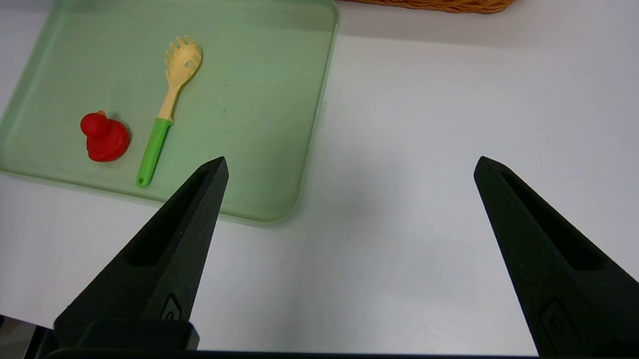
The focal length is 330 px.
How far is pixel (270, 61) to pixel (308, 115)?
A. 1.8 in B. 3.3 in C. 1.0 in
B.
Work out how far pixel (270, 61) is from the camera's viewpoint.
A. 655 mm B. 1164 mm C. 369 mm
C.
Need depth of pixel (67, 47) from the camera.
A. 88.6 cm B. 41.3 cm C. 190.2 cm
B.
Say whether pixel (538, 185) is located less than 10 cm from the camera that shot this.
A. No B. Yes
A.
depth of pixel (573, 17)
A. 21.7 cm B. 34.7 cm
B.
